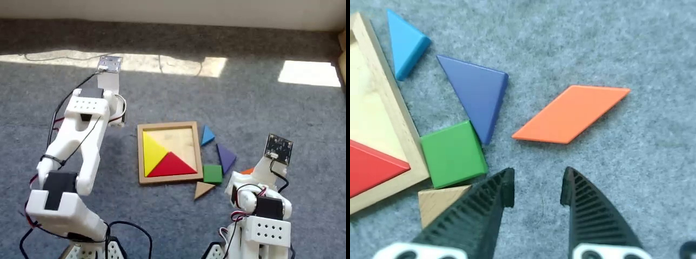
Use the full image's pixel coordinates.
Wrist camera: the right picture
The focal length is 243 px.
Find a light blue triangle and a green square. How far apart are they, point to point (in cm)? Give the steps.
Light blue triangle: pixel (405, 44), depth ~ 16.3 cm
Green square: pixel (453, 154), depth ~ 15.8 cm
Offset in the image plane ~ 8.0 cm
Depth offset = 16.3 - 15.8 = 0.5 cm
Total distance = sqrt(offset in the image plane**2 + depth offset**2) = sqrt(8.0**2 + 0.5**2) = 8.0 cm
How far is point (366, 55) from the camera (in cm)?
16.9
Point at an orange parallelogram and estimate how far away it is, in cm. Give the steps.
Pixel: (571, 113)
Opposite edges: (557, 97), (584, 129)
Size in pixels = sqrt((584 - 557)**2 + (129 - 97)**2) = 42 px
Real size ~ 2.7 cm
Depth = focal length * real size / size in pixels = 243 * 2.7 / 42 = 15.6 cm
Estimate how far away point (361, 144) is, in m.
0.17
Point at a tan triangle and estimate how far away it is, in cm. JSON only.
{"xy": [439, 202], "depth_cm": 15.8}
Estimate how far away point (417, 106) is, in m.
0.17
